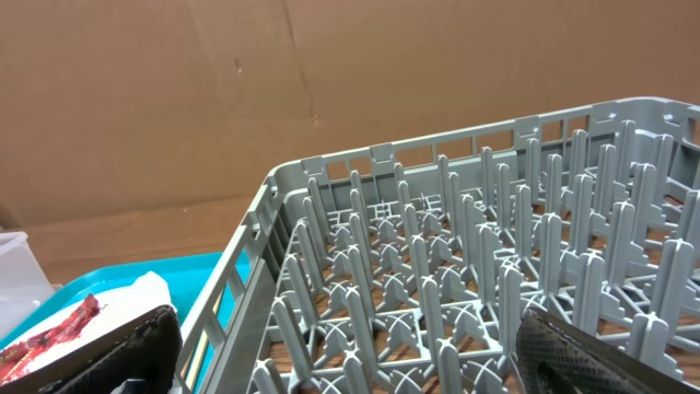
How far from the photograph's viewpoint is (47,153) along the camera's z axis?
27.54 inches

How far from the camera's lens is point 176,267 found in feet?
1.570

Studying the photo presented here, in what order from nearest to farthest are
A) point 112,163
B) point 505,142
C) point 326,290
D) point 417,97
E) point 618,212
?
1. point 618,212
2. point 326,290
3. point 505,142
4. point 417,97
5. point 112,163

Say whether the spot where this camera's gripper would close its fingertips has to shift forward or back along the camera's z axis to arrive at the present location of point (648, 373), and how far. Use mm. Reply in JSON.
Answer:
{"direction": "back", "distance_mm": 34}

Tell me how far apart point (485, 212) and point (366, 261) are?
0.170 meters

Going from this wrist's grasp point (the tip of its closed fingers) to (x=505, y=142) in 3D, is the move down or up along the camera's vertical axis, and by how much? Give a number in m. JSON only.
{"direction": "up", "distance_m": 0.103}

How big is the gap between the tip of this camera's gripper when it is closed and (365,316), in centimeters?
16.3

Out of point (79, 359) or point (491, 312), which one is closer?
point (79, 359)

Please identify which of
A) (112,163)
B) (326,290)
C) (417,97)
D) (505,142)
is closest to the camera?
(326,290)

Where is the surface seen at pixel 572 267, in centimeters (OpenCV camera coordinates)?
(19.2, 6.1, 30.0)

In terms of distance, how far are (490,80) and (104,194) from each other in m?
0.763

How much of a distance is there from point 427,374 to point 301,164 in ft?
0.993

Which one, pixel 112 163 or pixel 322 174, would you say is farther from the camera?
pixel 112 163

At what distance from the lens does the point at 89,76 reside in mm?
607

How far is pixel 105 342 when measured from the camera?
7.1 cm

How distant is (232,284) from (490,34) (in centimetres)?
46.8

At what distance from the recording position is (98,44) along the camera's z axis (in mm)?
578

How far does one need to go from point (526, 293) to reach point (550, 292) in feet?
0.061

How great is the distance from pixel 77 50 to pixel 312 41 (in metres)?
0.405

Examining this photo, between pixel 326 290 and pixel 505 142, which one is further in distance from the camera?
pixel 505 142

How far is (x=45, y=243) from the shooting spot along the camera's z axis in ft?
2.244

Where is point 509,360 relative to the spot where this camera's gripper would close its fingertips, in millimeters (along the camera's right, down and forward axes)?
(114, 81, 152)

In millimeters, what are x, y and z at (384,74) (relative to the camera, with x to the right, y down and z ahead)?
(57, -184, 540)

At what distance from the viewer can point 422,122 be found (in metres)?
0.566

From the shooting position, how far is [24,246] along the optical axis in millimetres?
436

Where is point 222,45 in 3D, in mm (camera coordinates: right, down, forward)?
(-194, -234, 552)

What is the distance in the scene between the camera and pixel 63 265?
0.582m
